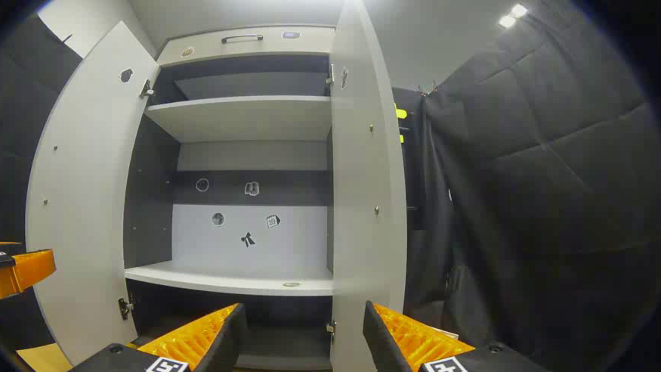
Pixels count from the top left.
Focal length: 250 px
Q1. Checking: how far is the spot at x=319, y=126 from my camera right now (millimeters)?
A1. 629

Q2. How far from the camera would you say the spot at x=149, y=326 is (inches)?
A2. 14.3

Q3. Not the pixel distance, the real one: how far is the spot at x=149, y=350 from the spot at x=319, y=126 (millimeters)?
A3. 630

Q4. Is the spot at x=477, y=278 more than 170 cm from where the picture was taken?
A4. no

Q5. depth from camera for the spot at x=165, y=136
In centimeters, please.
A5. 56.0

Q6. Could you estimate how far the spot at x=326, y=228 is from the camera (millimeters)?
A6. 669

